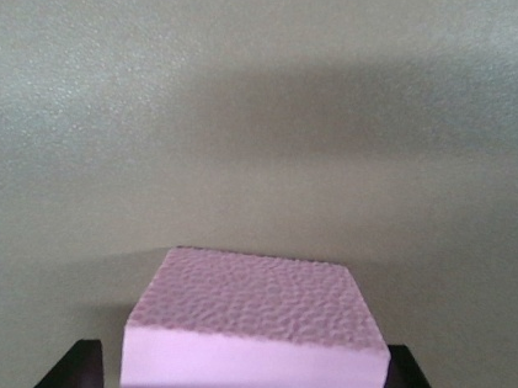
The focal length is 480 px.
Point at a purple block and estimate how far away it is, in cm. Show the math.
Position in the image: (257, 356)
Edge pixels: (121, 362), (386, 374)
Apparent span = sqrt((386 - 121)^2 + (374 - 362)^2) = 265 px
True span ≈ 5.9 cm
Depth = focal length * true span / apparent span = 480 * 5.9 / 265 = 10.7 cm
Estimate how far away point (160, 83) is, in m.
0.154
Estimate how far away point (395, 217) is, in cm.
16.3
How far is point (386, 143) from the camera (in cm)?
15.9
